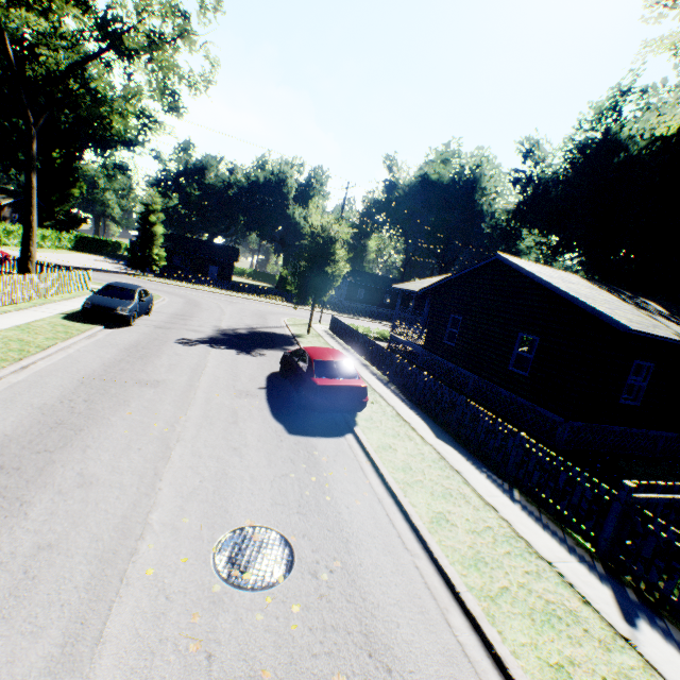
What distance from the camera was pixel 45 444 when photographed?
6.21 metres

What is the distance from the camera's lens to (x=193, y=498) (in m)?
5.67

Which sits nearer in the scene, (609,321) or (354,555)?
(354,555)

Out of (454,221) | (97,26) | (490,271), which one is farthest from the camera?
(454,221)

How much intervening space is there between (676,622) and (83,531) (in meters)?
8.78

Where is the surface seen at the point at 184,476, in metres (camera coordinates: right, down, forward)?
(-2.83, 2.48, 6.17)

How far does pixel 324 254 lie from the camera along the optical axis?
21.3 meters

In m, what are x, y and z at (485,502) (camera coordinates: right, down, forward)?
(3.12, 3.48, 7.31)

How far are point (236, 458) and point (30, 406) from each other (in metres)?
4.67

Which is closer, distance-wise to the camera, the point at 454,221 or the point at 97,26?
the point at 97,26

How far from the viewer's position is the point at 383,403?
12.3 meters

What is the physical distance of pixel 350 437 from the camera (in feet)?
30.4

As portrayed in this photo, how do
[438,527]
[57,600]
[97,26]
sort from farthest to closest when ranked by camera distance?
[97,26] > [438,527] > [57,600]

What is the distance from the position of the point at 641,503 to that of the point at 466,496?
3.10 metres

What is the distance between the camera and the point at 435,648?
4102mm

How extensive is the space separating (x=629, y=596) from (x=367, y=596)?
446 cm

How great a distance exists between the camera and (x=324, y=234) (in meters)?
21.8

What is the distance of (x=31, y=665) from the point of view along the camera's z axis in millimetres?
3133

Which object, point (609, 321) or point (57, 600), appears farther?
point (609, 321)

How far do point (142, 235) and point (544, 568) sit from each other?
42417 mm

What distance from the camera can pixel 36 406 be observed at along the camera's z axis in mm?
7410

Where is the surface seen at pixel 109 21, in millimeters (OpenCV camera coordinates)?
(-12231, -16920, 18078)

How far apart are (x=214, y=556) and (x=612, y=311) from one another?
1288cm
